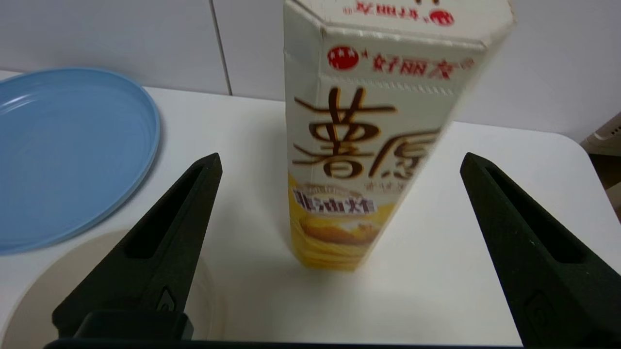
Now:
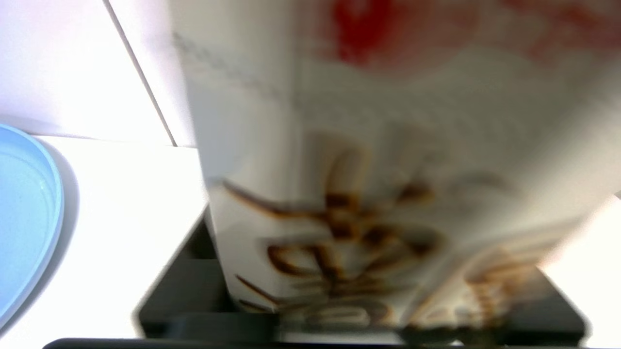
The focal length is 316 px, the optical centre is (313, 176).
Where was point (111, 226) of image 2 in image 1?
[187, 148]
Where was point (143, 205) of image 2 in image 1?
[209, 135]
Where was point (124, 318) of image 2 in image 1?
hidden
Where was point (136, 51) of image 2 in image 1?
[216, 15]
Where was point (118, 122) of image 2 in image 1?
[190, 74]
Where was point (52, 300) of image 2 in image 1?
[151, 192]
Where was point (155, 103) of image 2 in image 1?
[221, 58]
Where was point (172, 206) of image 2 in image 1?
[230, 137]
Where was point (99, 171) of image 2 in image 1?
[174, 111]
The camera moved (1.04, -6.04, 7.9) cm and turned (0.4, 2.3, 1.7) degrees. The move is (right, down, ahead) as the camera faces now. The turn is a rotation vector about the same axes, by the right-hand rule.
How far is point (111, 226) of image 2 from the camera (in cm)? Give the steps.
In image 1: (187, 148)
Lens distortion: small
Without the rotation = (187, 148) rotated by (-0.4, -2.3, -1.7) degrees = (171, 154)
Disparity in y = 154 - 226 = -72 px
Pixels from centre = 154 - 176 = -22 px
Depth = (focal length · move down - pixels from centre · move ahead) / disparity = (316 · (-6.04) - (-22) · 7.9) / (-72) = (-1908.64 - (-173.8)) / (-72) = -1734.84 / (-72) = 24.1 cm
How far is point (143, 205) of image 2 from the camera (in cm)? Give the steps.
In image 1: (209, 135)
Lens distortion: small
Without the rotation = (209, 135) rotated by (-0.4, -2.3, -1.7) degrees = (194, 140)
Disparity in y = 140 - 205 = -65 px
Pixels from centre = 140 - 176 = -36 px
Depth = (focal length · move down - pixels from centre · move ahead) / disparity = (316 · (-6.04) - (-36) · 7.9) / (-65) = (-1908.64 - (-284.4)) / (-65) = -1624.24 / (-65) = 25.0 cm
